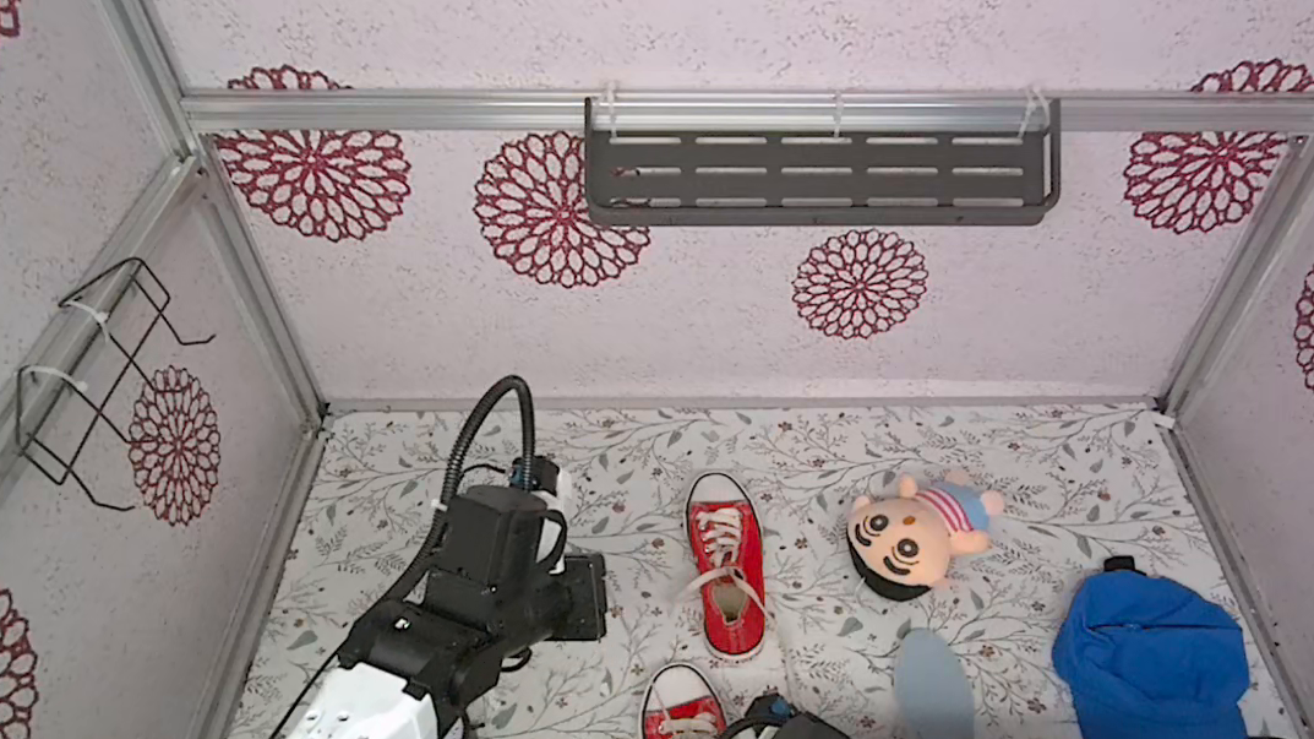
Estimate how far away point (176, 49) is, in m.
0.91
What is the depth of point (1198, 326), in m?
1.18
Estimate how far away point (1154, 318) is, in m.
1.18
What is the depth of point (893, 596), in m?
1.03
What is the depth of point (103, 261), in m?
0.84
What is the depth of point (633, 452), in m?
1.19
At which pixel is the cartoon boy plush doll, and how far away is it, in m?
(903, 542), 0.990 m
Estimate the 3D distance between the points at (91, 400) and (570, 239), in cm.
52.7
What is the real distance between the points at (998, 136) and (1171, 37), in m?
0.18
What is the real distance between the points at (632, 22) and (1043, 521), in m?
0.73
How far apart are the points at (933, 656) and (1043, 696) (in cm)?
11.9
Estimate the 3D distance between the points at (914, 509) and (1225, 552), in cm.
44.4
